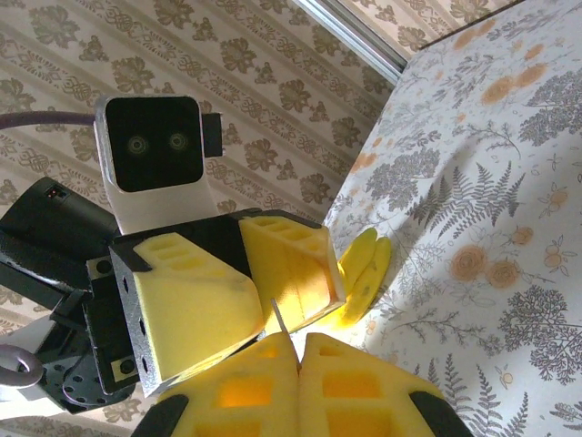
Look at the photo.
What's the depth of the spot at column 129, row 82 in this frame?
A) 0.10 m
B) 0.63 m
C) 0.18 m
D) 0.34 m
B
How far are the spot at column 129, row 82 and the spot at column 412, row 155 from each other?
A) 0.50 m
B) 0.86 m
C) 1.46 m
A
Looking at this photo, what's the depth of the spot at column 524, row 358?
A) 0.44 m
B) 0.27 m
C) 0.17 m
B
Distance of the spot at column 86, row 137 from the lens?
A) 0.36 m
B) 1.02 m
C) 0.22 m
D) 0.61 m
D
